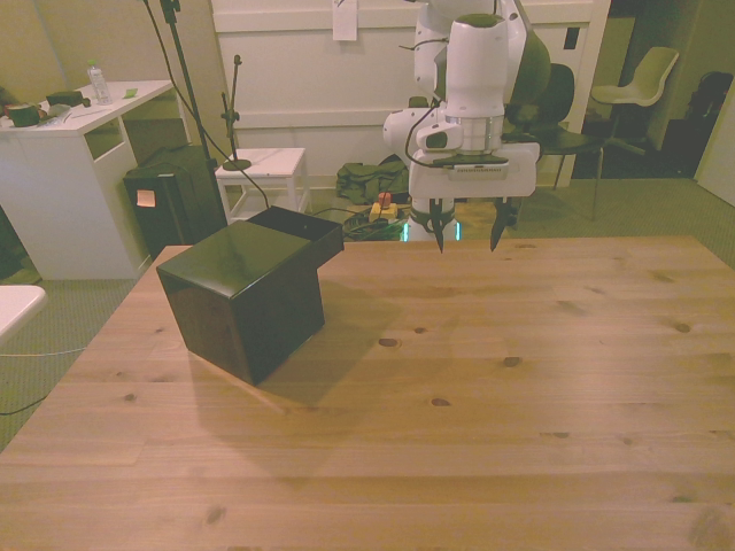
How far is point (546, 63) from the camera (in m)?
0.68
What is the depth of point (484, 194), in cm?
70.4
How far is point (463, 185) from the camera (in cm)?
70.0
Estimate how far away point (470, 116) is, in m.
0.63
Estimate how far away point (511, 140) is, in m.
0.68
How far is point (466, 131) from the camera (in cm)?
64.2
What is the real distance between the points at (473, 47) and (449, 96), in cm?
7.4
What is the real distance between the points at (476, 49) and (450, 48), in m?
0.04
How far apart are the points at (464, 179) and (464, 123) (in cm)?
8.9
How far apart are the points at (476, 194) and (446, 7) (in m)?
0.37
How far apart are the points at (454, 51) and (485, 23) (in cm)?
4.9
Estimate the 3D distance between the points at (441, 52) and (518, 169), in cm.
21.2
